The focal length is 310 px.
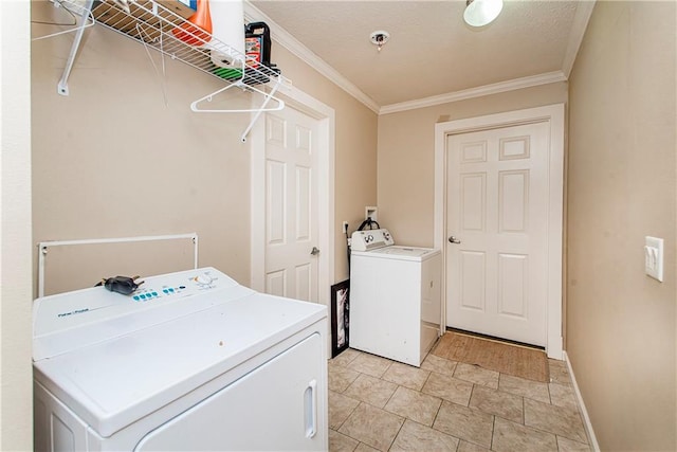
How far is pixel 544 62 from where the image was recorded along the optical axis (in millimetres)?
2359

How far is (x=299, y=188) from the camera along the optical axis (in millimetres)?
2318

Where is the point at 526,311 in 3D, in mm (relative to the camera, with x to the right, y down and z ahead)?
(1687, 770, 2797)

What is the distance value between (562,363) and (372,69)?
278cm

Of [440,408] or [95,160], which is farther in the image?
[440,408]

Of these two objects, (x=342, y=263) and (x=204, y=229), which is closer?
(x=204, y=229)

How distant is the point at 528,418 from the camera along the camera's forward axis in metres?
1.82

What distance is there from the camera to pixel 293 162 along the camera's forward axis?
2.25m

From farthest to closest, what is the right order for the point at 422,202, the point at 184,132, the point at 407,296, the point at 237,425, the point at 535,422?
the point at 422,202, the point at 407,296, the point at 535,422, the point at 184,132, the point at 237,425

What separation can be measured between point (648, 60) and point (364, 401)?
6.87 feet

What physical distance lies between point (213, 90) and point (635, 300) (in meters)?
2.02

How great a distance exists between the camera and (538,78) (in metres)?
2.58

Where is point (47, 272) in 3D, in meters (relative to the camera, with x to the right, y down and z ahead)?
(-1.00, 0.16, 1.07)

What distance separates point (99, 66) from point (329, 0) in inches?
46.6

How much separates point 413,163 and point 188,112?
2.22 meters

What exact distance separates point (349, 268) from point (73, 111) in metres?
2.12

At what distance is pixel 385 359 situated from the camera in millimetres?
2568

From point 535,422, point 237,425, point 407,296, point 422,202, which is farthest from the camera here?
point 422,202

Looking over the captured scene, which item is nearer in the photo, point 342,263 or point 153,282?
point 153,282

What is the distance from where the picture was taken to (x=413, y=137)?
3.16m

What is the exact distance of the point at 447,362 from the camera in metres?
2.49

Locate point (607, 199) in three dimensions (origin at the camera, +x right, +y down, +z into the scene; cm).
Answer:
(122, -12, 141)

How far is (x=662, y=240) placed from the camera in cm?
88
